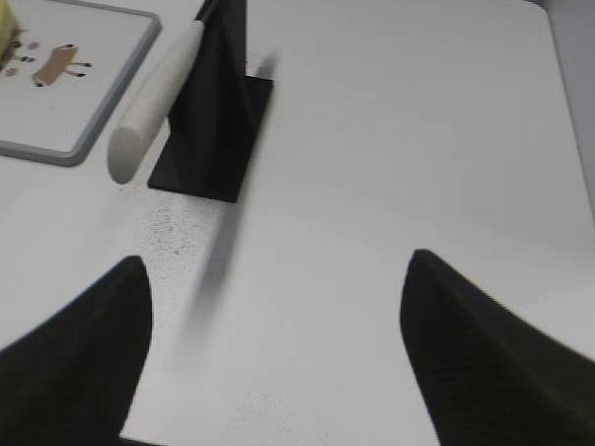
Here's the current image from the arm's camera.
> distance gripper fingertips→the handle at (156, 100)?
18.4 centimetres
